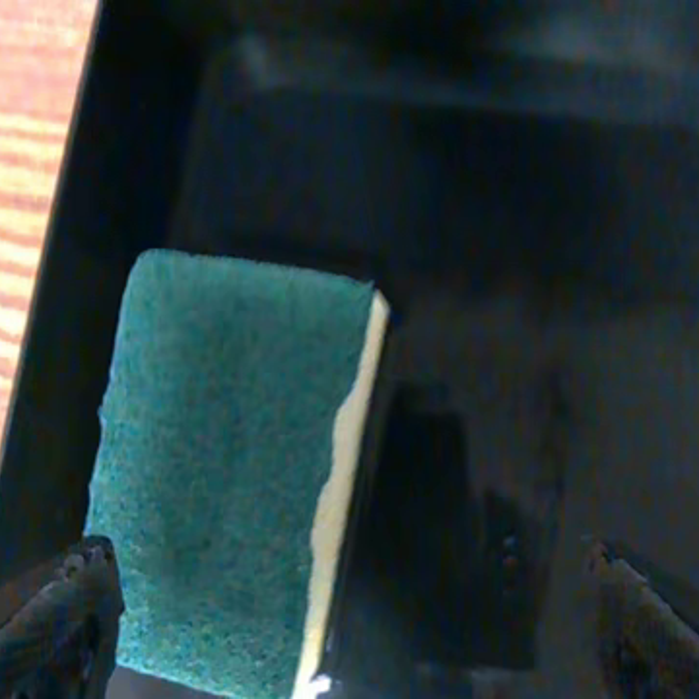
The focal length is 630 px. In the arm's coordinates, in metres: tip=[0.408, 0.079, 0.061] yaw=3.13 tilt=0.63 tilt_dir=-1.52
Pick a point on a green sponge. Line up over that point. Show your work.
Green sponge: pixel (235, 466)
Spot straight below the gripper: (361, 528)
Gap right in the image ≈ -0.022 m
Gap up in the image ≈ 0.016 m
Image right, in the arm's axes = (cos(yaw), sin(yaw)) = (cos(3.13), sin(3.13)) = (-1.000, 0.012)
Image up, in the arm's axes = (-sin(yaw), cos(yaw)) = (-0.012, -1.000)
Move = gap right * image right + gap up * image up = -0.022 * (-1.000, 0.012) + 0.016 * (-0.012, -1.000) = (0.022, -0.016) m
New position = tip + move = (0.408, 0.079) + (0.022, -0.016) = (0.430, 0.063) m
Distance to move = sqrt(0.022^2 + (-0.016)^2) = 0.027 m
Lined up to begin with (within 0.02 m)? 0.027 >= 0.02, so no
